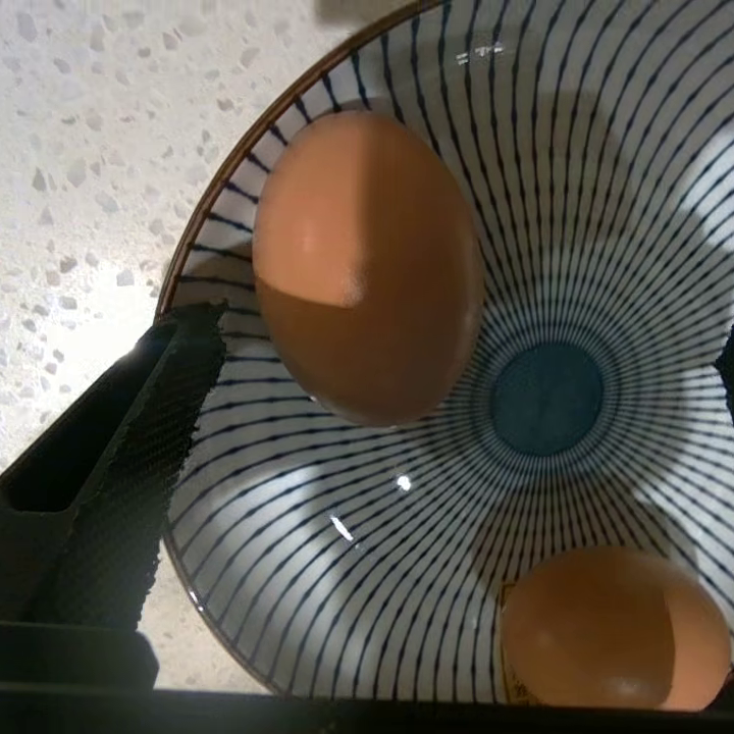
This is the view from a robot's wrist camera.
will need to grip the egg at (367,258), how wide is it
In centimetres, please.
~4.1 centimetres
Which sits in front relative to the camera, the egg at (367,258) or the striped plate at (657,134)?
The egg
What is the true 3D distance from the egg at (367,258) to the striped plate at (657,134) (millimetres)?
~79 millimetres
